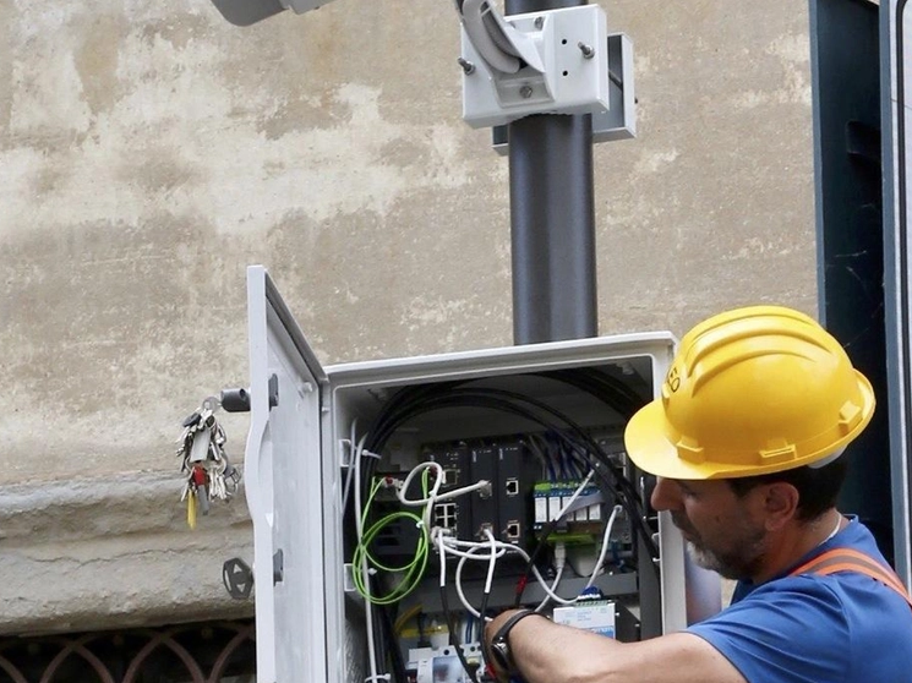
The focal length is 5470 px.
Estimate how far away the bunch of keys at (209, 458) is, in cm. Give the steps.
Endpoints: (213, 395), (195, 527)
True span ~ 21.3 cm
Span in pixels = sqrt((213 - 195)**2 + (527 - 395)**2) = 133 px
Distance = focal length * true span / span in pixels = 5470 * 21.3 / 133 = 876.0 cm
